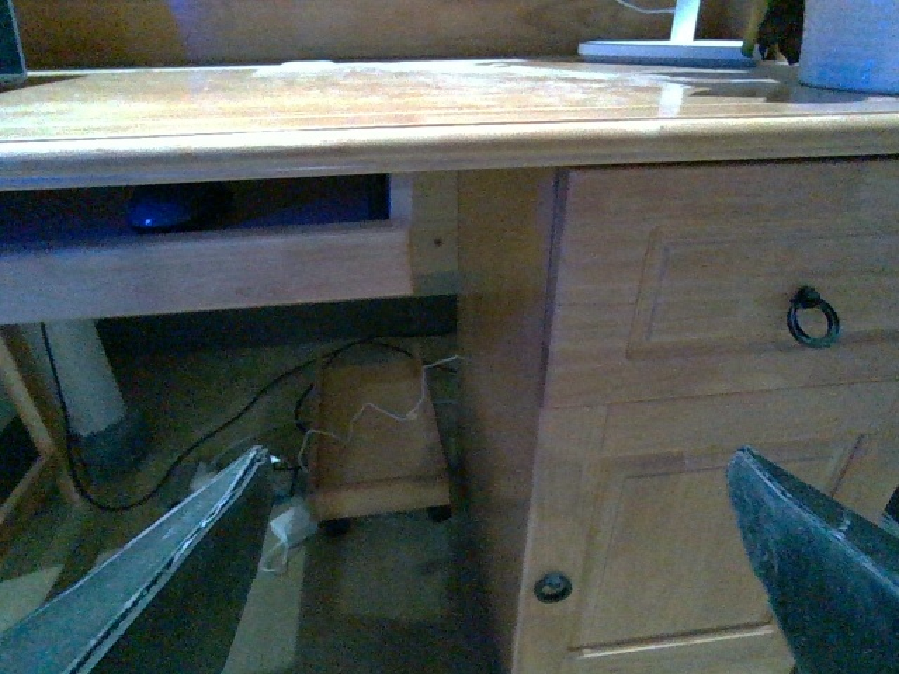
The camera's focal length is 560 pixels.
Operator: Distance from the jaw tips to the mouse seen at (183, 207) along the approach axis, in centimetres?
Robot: Along the gripper's pointing direction, the mouse seen at (183, 207) lies ahead of the fingertips by 26.5 cm.
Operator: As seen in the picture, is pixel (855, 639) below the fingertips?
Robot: Yes.
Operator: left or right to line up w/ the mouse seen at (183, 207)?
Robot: The side of the gripper that the mouse seen at (183, 207) is on is the left.
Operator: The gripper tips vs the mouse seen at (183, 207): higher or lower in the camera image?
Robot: The gripper tips are lower in the camera image.
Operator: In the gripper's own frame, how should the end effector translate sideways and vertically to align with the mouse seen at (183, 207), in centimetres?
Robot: The alignment correction needed for the mouse seen at (183, 207) in gripper coordinates is 17.5 cm to the left and 3.0 cm down.
